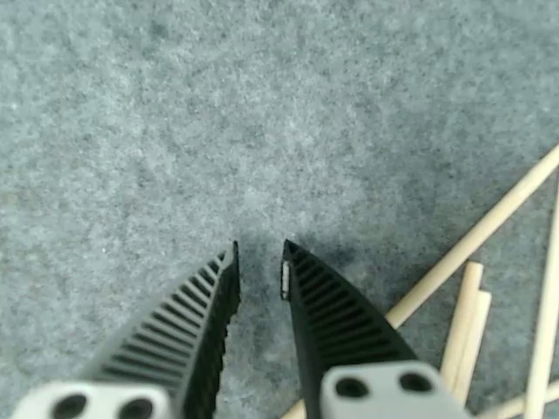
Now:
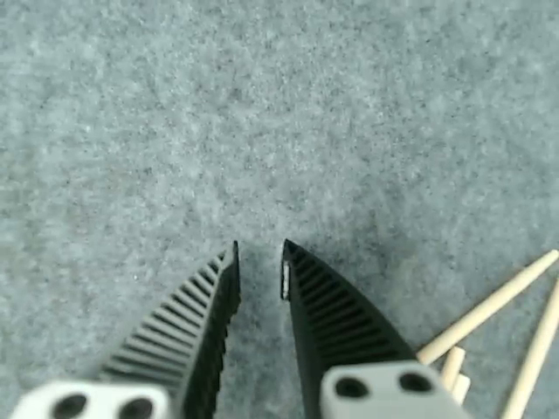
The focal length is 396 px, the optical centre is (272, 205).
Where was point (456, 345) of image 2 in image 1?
[469, 260]
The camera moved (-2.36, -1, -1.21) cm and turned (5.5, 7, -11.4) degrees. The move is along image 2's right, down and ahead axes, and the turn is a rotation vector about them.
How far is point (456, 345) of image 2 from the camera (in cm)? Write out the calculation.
Match in image 1: (469, 260)
Lens distortion: small
Without the rotation = (469, 260) rotated by (-5.5, -7, 11.4) degrees = (398, 328)
Parallax in x = 398 - 456 = -58 px
Pixels from centre = 398 - 272 = 126 px
Depth = (focal length × move right - pixels from centre × move ahead) / parallax = (396 × (-2.36) - 126 × (-1.21)) / (-58) = (-934.56 - (-152.46)) / (-58) = -782.1 / (-58) = 13.5 cm
